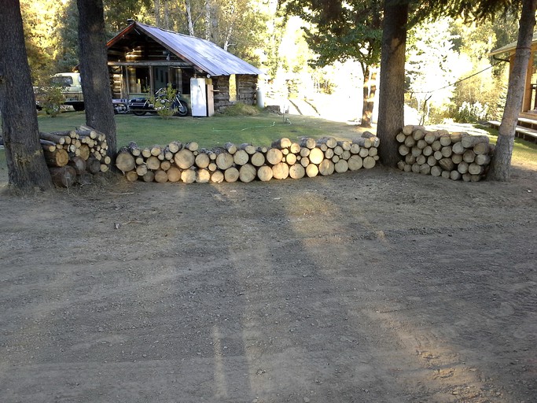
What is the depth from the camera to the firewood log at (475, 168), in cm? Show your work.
Edges: (468, 167), (485, 167)
Physical size across the view ≈ 34.4 cm
Size in the image = 485 - 468 = 17 px
Focal length ≈ 490 px
Depth = focal length × physical size / size in the image = 490 × 34.4 / 17 = 991.5 cm
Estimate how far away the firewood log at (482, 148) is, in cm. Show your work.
Edges: (472, 148), (489, 148)
Physical size across the view ≈ 32.3 cm
Size in the image = 489 - 472 = 17 px
Depth = focal length × physical size / size in the image = 490 × 32.3 / 17 = 931.0 cm
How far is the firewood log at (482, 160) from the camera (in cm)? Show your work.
Edges: (474, 160), (490, 160)
Physical size across the view ≈ 30.0 cm
Size in the image = 490 - 474 = 16 px
Depth = focal length × physical size / size in the image = 490 × 30.0 / 16 = 918.8 cm
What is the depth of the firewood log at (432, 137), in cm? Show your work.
Edges: (424, 137), (437, 137)
Physical size across the view ≈ 28.8 cm
Size in the image = 437 - 424 = 13 px
Depth = focal length × physical size / size in the image = 490 × 28.8 / 13 = 1085.5 cm
